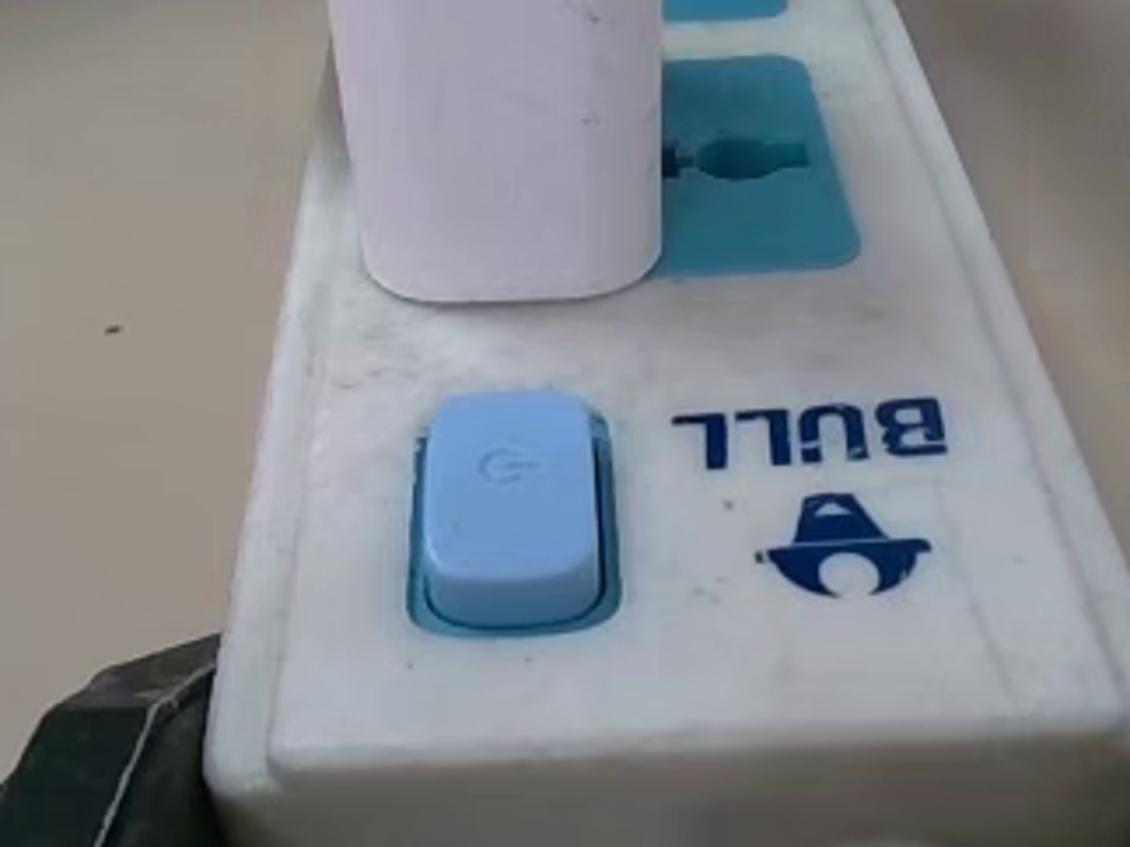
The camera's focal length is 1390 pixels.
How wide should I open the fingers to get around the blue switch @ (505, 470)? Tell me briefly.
The estimated width of the blue switch @ (505, 470) is 0.011 m.
